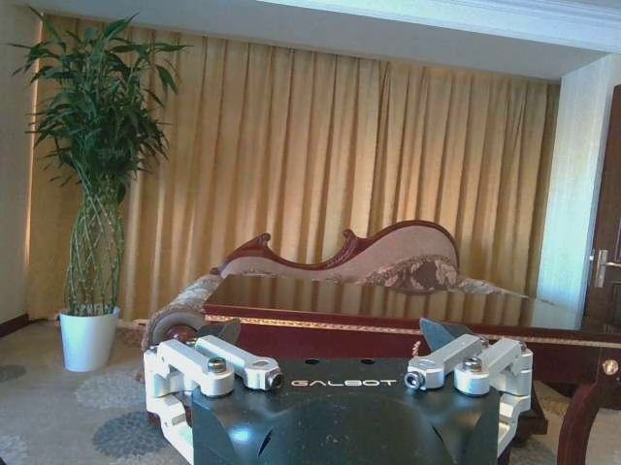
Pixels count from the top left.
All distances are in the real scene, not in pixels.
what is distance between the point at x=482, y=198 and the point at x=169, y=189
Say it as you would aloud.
two hundred sixty-four centimetres
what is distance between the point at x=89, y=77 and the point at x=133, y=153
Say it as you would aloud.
fifty-two centimetres
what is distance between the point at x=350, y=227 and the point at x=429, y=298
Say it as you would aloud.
one hundred ninety-one centimetres
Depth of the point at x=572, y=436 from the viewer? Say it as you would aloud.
one hundred fifteen centimetres
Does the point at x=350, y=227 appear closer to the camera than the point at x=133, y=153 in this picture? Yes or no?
no
